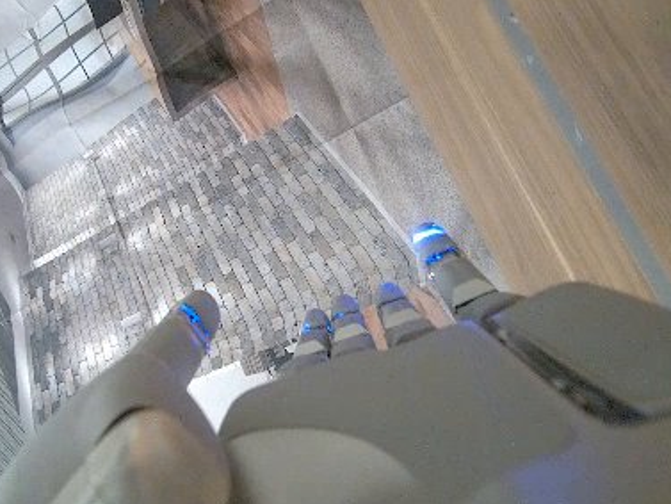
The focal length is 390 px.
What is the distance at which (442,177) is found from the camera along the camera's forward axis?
56.8 centimetres

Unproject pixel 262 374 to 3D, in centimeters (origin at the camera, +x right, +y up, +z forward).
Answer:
(-11.5, -17.4, 59.6)

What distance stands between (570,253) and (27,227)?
0.776 meters

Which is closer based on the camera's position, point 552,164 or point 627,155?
point 627,155

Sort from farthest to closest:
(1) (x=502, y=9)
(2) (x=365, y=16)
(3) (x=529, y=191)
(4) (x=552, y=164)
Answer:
(2) (x=365, y=16) → (3) (x=529, y=191) → (4) (x=552, y=164) → (1) (x=502, y=9)

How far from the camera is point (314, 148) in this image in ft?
1.891

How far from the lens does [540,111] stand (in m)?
0.289

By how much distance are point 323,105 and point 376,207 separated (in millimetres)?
153

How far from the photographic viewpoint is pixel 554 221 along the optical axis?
1.121 feet

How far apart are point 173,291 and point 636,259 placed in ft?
1.777

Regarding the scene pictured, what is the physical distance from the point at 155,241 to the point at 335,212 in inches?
11.48

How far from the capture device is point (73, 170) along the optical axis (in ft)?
1.989

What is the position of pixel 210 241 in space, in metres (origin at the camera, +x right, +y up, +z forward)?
(-0.197, 0.016, 0.593)

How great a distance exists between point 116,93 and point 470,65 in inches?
21.02

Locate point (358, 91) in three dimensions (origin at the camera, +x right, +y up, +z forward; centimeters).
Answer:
(2.6, 20.4, 56.9)

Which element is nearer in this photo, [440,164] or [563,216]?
[563,216]

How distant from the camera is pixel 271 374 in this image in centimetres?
59.7

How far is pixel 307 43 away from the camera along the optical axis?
573 mm

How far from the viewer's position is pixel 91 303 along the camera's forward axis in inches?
23.93

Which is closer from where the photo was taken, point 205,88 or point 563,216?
point 563,216

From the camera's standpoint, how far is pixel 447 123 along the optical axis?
0.457m

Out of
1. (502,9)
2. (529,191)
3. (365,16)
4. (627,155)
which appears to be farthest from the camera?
(365,16)

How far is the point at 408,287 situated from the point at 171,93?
0.446 m
